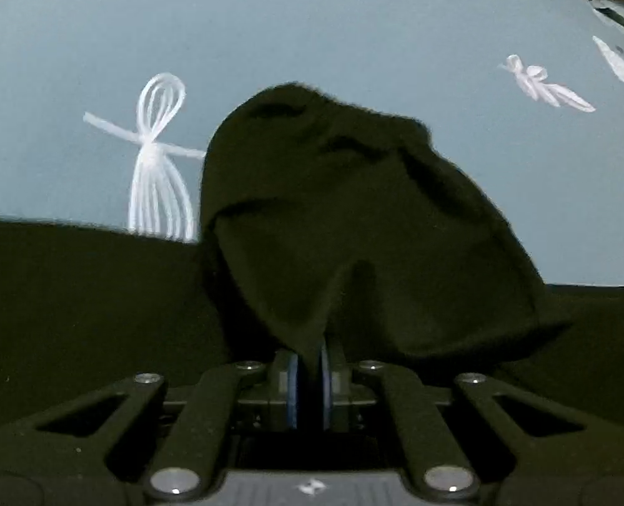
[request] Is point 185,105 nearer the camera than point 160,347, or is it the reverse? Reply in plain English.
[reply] In the comparison between point 185,105 and point 160,347, the closer to the camera is point 160,347.
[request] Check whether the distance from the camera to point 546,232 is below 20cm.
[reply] No
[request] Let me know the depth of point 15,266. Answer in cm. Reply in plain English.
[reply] The z-distance from the camera to point 15,266 is 17.9cm.
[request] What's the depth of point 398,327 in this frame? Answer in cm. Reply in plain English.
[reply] Point 398,327 is at a depth of 20.9cm.
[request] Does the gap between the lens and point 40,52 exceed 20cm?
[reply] Yes
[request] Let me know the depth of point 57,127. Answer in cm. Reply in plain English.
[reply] Point 57,127 lies at roughly 23.2cm from the camera.
